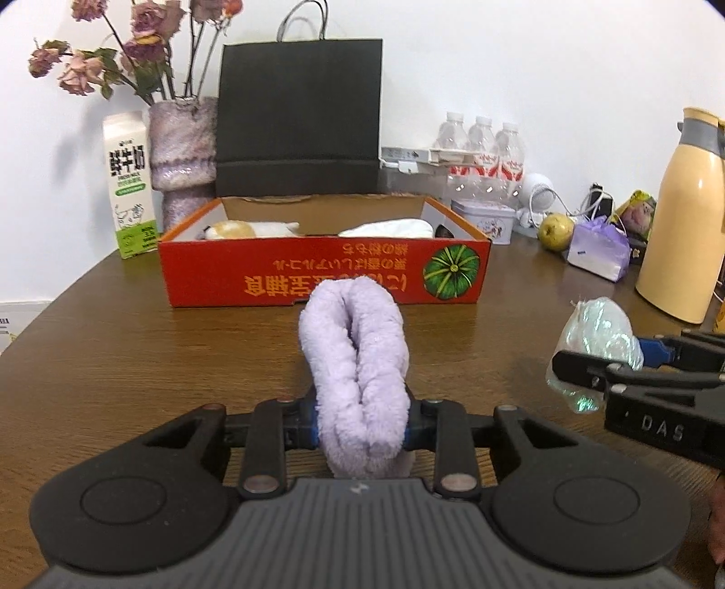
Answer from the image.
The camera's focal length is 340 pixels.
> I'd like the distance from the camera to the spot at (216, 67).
Looks like 47.4 cm.
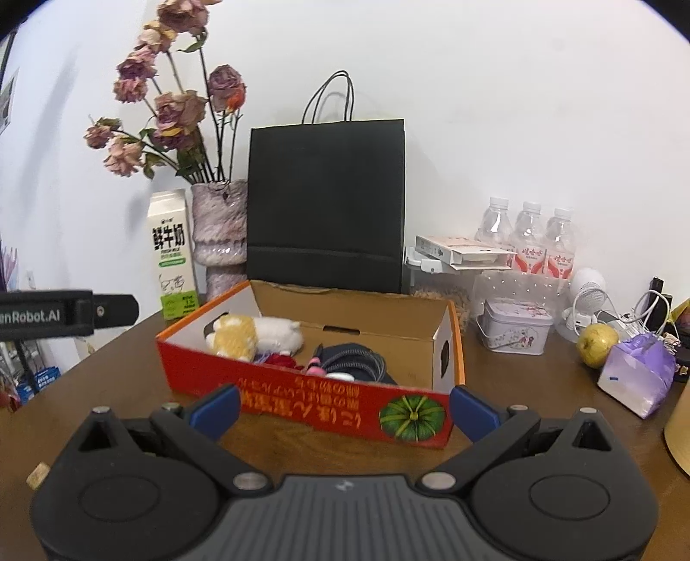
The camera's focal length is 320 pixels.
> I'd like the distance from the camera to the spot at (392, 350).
Looks like 46.1 cm.
